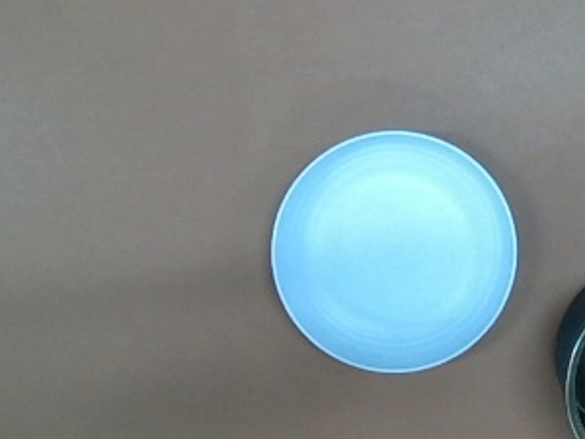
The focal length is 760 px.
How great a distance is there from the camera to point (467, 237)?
2.027 feet

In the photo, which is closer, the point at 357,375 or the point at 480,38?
the point at 480,38

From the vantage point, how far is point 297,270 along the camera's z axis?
0.63m

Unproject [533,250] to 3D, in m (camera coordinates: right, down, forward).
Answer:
(0.202, 0.026, 0.611)

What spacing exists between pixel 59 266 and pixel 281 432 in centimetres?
23.9

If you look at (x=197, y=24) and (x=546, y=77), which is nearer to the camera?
(x=546, y=77)

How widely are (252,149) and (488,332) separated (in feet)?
0.83

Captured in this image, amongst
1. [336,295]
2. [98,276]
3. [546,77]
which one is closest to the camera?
[546,77]

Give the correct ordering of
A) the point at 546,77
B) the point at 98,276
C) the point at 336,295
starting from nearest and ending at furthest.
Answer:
the point at 546,77 < the point at 336,295 < the point at 98,276

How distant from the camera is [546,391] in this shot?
619 millimetres

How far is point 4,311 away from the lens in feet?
2.30

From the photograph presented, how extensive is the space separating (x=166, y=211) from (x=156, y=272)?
0.174 feet

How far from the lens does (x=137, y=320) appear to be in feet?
2.23

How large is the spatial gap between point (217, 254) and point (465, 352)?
227 mm

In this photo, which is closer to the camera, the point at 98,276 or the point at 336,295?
the point at 336,295

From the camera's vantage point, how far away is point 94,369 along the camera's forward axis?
69.0 cm

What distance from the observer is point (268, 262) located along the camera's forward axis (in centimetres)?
65.4

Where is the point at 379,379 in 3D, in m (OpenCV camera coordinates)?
(0.075, 0.139, 0.645)

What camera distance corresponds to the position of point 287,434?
0.67 meters

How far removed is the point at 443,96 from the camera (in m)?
0.61

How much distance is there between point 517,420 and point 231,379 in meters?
0.25

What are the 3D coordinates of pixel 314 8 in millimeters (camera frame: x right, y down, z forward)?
(20, -170, 627)

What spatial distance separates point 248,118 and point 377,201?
4.99 inches
